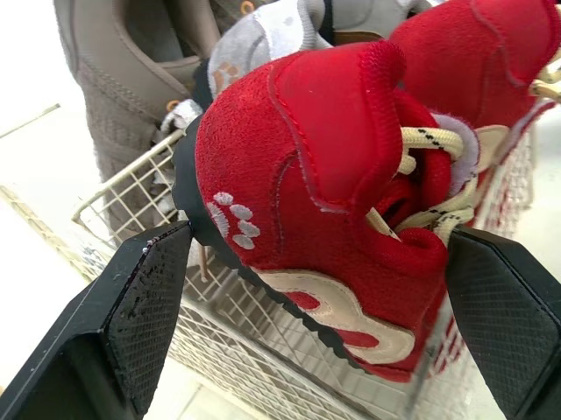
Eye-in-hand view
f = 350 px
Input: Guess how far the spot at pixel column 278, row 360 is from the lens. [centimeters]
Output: 12.9 centimeters
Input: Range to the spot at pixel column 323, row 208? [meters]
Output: 0.071 meters
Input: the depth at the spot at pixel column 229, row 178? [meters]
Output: 0.079 meters
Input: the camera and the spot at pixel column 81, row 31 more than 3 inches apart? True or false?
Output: true
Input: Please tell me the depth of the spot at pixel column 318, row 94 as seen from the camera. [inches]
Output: 2.8 inches
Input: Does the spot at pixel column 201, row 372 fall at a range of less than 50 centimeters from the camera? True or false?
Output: true
